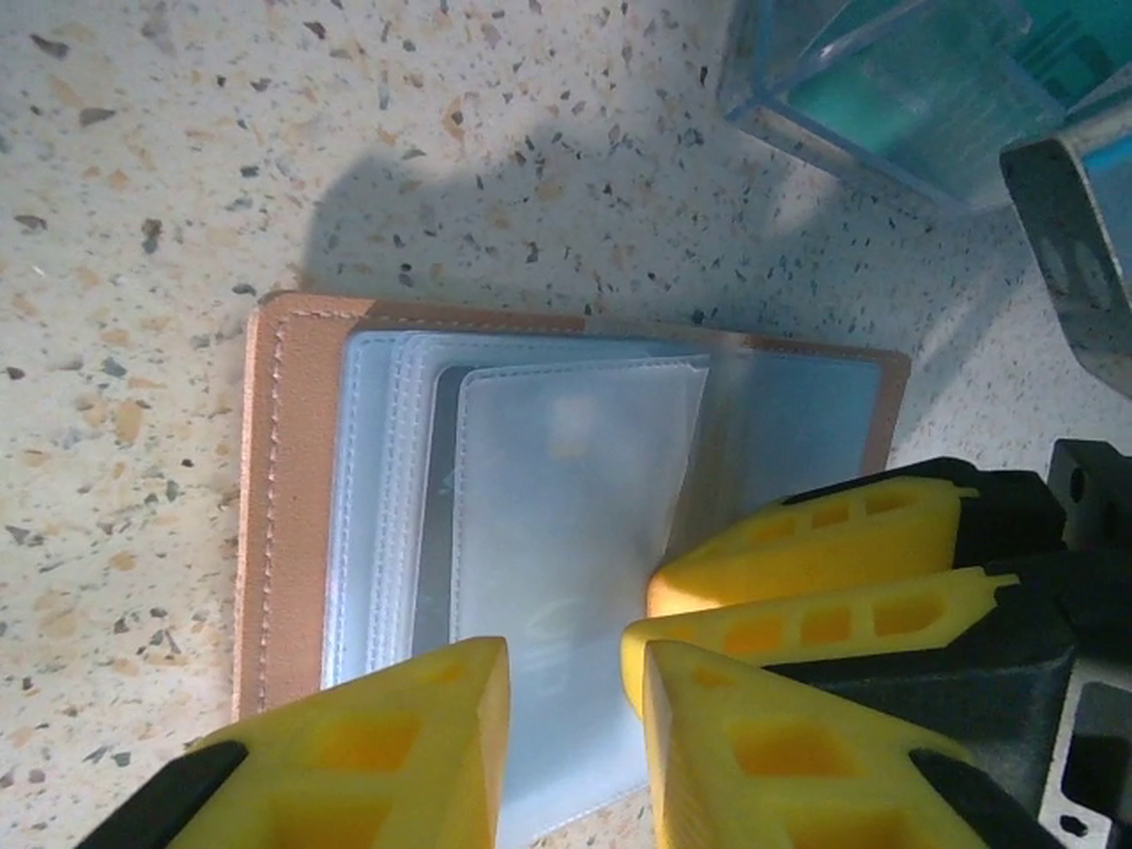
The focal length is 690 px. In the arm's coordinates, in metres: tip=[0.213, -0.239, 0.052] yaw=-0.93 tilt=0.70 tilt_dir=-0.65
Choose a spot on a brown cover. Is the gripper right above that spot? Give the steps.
Brown cover: pixel (296, 331)
Going straight down, the gripper lands at: (466, 590)
Error right in the image ≈ -0.019 m
Error up in the image ≈ 0.044 m
Image right, in the arm's axes = (cos(yaw), sin(yaw)) = (cos(-0.93), sin(-0.93)) = (0.598, -0.802)
Image up, in the arm's axes = (-sin(yaw), cos(yaw)) = (0.802, 0.598)
Move = error right * image right + error up * image up = -0.019 * (0.598, -0.802) + 0.044 * (0.802, 0.598) = (0.024, 0.042) m
New position = tip + move = (0.213, -0.239) + (0.024, 0.042) = (0.237, -0.197) m
Length of the move = sqrt(0.024^2 + 0.042^2) = 0.048 m
Lined up (within 0.02 m)? 0.048 >= 0.02, so no
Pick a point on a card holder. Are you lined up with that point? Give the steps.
Card holder: pixel (572, 451)
Going straight down, the gripper lands at: (466, 590)
Error right in the image ≈ 0.021 m
Error up in the image ≈ 0.020 m
Image right, in the arm's axes = (cos(yaw), sin(yaw)) = (cos(-0.93), sin(-0.93)) = (0.598, -0.802)
Image up, in the arm's axes = (-sin(yaw), cos(yaw)) = (0.802, 0.598)
Move = error right * image right + error up * image up = 0.021 * (0.598, -0.802) + 0.020 * (0.802, 0.598) = (0.029, -0.005) m
New position = tip + move = (0.213, -0.239) + (0.029, -0.005) = (0.242, -0.244) m
Length of the move = sqrt(0.029^2 + (-0.005)^2) = 0.029 m
Lined up (within 0.02 m)? 0.029 >= 0.02, so no
